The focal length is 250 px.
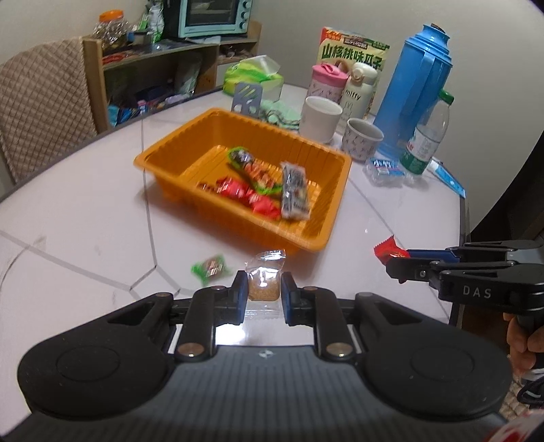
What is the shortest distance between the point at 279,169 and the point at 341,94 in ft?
0.947

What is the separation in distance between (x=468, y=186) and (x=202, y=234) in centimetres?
125.6

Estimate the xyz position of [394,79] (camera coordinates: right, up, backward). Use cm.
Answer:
(30.2, 31.6, -47.6)

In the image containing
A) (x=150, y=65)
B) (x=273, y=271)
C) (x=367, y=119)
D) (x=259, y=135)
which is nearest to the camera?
(x=273, y=271)

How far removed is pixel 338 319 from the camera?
7.7cm

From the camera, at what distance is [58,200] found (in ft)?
1.053

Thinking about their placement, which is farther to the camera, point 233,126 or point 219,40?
point 219,40

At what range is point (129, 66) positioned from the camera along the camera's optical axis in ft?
3.366

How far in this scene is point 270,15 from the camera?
104.3 cm

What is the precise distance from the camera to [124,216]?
32.9cm

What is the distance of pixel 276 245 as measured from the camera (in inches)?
12.63

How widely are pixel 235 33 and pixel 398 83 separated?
104.3 cm

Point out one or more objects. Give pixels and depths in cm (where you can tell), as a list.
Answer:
- clear packet [264,284]
- orange tray [190,143]: 40.4 cm

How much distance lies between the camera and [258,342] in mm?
251

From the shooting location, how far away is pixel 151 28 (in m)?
0.869

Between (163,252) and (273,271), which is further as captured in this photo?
(163,252)

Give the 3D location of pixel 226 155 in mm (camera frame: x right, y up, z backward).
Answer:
(-70, 108, -447)

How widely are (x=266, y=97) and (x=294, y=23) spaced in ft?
2.609
